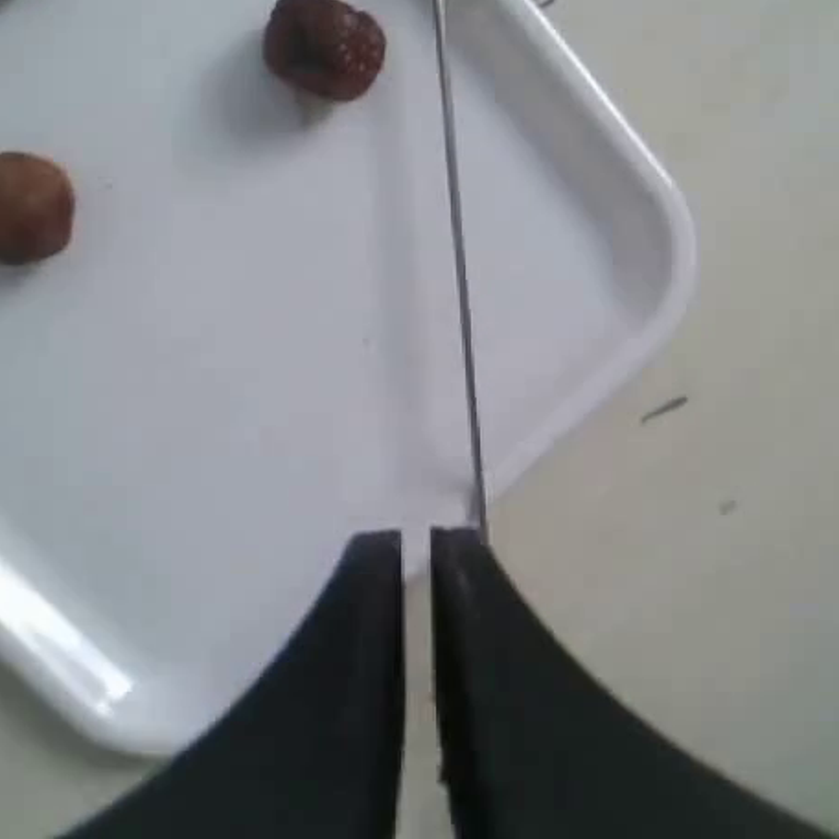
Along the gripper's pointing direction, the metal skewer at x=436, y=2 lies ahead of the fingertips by 13.5 cm.
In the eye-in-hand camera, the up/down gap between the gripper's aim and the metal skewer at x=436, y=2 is 7.5 cm up.
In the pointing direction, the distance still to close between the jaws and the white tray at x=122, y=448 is 10.2 cm.
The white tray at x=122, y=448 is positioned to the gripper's left.
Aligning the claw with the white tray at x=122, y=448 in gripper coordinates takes 7.1 cm left and 2.8 cm down.
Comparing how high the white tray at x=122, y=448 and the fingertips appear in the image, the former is higher.
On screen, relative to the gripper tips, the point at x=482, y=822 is lower.
